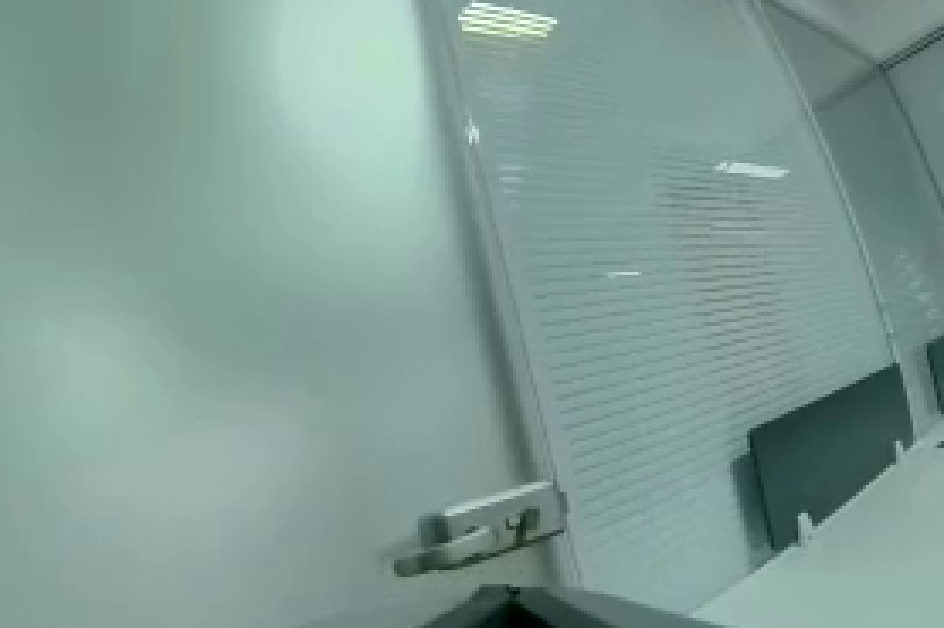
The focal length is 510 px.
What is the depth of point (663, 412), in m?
0.821
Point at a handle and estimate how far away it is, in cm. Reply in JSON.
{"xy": [483, 538], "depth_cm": 59.4}
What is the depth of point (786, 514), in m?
0.831
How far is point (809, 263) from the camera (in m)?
1.150
